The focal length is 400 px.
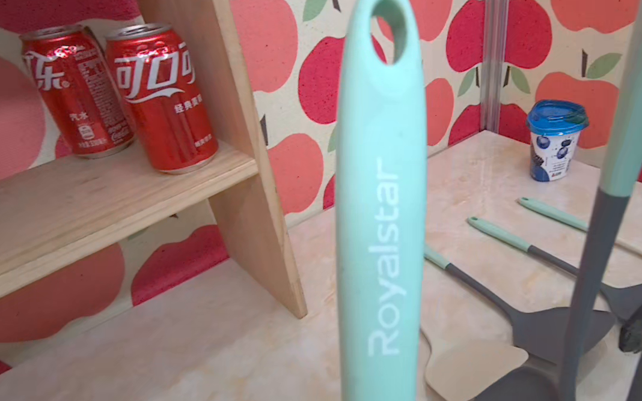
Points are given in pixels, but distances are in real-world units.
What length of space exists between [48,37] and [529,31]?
0.773 m

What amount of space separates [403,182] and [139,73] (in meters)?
0.341

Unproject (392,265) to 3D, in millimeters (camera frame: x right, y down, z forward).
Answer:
(13, 10, 67)

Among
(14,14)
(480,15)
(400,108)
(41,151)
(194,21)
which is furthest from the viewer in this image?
(480,15)

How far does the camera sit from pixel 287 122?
671mm

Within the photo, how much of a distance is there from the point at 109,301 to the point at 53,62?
0.322 meters

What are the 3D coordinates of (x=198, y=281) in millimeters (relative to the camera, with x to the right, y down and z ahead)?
(-175, 115, 621)

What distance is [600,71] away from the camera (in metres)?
0.679

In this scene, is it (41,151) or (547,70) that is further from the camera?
(547,70)

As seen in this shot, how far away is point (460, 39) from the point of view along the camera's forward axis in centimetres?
81.5

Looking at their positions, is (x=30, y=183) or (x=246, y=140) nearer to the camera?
(x=246, y=140)

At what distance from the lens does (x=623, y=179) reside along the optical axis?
0.395ft

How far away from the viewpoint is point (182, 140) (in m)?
0.388

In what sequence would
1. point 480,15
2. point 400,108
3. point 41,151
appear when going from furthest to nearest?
point 480,15
point 41,151
point 400,108

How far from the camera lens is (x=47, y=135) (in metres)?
0.524

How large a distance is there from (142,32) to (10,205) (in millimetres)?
193

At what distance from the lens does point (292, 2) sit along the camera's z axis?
0.623 m

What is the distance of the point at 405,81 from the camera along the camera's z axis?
6.8cm

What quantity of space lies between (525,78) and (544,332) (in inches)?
23.36

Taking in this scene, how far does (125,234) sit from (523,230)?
51.6 centimetres

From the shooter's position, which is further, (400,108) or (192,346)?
(192,346)

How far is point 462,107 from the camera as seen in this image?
0.880m

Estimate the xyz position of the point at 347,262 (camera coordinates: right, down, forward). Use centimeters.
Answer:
(0.5, 1.0, 6.8)
